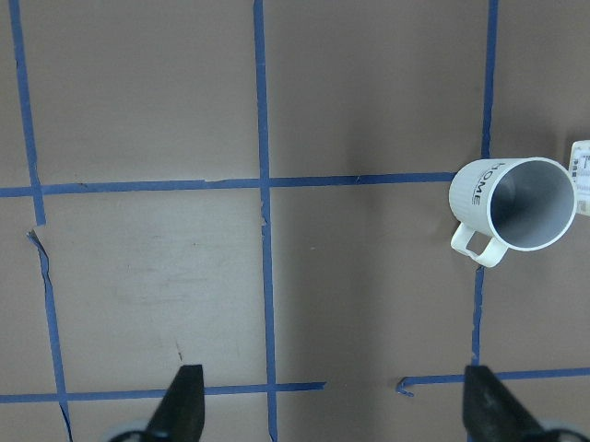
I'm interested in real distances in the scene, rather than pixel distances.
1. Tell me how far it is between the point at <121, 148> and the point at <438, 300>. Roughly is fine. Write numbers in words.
Thirty-eight centimetres.
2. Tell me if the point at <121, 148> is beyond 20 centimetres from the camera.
Yes.
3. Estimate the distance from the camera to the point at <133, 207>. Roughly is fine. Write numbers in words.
Forty-five centimetres.
